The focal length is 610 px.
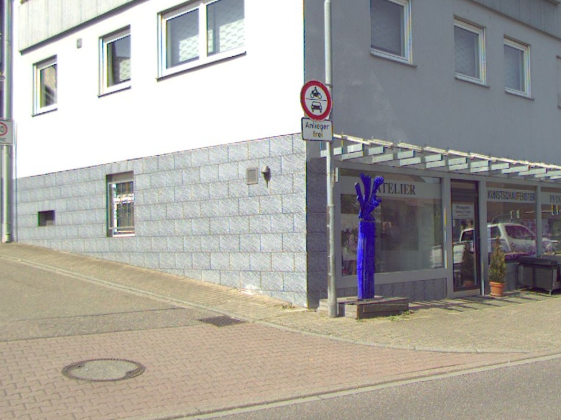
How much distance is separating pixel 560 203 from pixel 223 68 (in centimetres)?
1032

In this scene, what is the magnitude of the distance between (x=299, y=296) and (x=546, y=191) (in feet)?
27.0

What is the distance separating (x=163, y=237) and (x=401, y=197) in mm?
4910

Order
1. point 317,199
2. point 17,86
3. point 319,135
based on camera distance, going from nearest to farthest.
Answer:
point 319,135 → point 317,199 → point 17,86

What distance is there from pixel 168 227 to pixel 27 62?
6.95 metres

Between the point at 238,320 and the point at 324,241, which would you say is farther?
the point at 324,241

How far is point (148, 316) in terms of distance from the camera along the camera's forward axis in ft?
27.4

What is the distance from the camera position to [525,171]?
13.8 meters

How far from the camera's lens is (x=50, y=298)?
9.18 metres

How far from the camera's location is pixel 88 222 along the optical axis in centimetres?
1380

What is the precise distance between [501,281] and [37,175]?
11047mm

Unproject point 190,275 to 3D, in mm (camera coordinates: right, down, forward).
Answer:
(-1622, 1156, 11315)

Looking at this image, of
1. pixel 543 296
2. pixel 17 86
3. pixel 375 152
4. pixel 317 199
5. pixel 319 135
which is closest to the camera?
pixel 319 135

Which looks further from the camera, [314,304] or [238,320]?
[314,304]

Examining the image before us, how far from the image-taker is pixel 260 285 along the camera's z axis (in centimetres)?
1025

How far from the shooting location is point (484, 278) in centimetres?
1268

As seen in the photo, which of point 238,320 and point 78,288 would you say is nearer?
point 238,320

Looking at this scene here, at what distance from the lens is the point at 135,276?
1120 centimetres

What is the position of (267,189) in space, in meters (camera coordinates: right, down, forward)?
(-0.21, -0.32, 10.19)

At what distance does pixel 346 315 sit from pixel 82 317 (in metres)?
3.61

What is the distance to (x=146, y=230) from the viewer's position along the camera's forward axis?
12.4 meters

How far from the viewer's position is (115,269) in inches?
465

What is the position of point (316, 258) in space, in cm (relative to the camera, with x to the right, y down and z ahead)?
(57, 74, 963)
